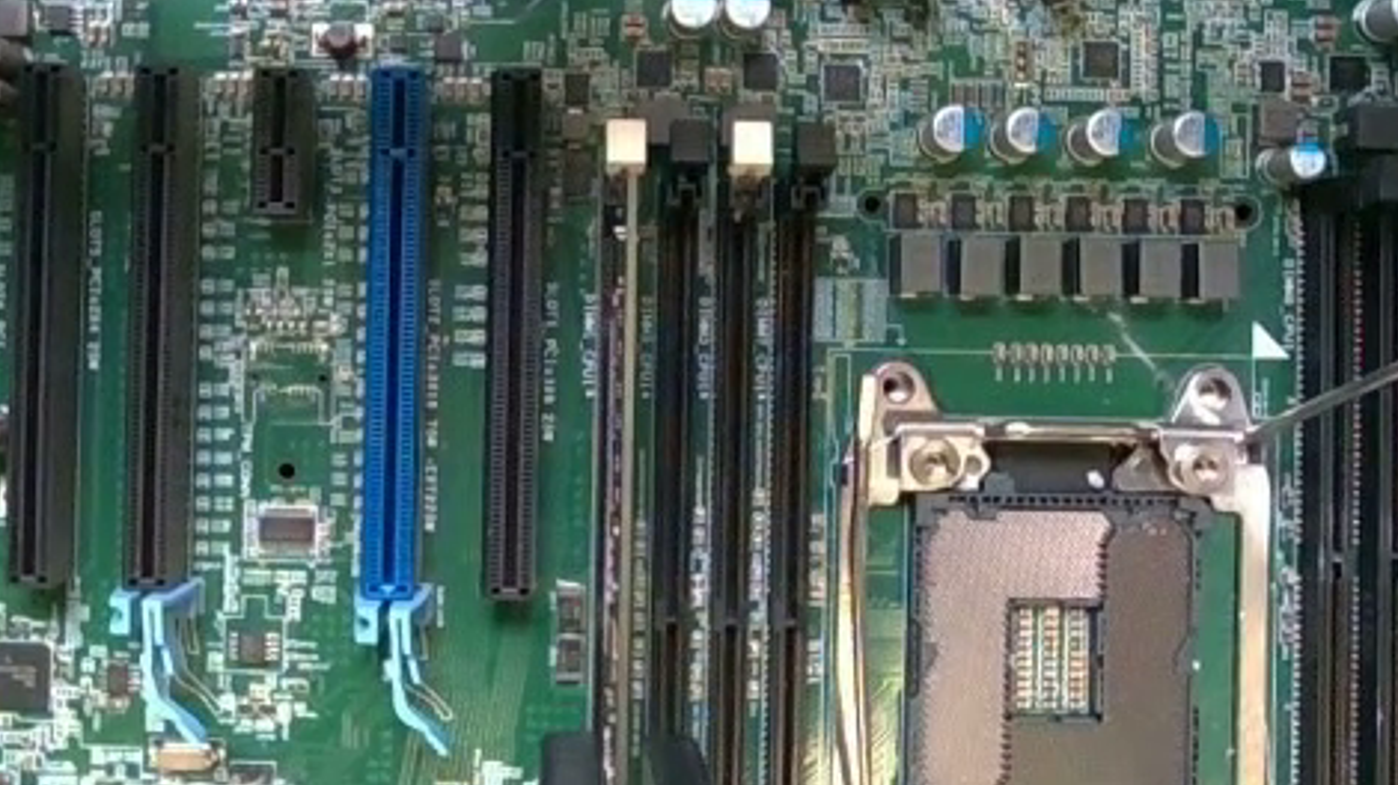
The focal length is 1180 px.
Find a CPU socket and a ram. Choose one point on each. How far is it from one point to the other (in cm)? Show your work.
CPU socket: pixel (1054, 637), depth ≈ 20.7 cm
Ram: pixel (617, 501), depth ≈ 18.9 cm
Offset across the image ≈ 8.3 cm
Depth offset = 20.7 - 18.9 = 1.8 cm
Straight-line distance = sqrt(offset across the image^2 + depth offset^2) = sqrt(8.3^2 + 1.8^2) = 8.5 cm
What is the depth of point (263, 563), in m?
0.209
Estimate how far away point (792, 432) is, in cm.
20.8
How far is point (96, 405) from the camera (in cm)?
20.9
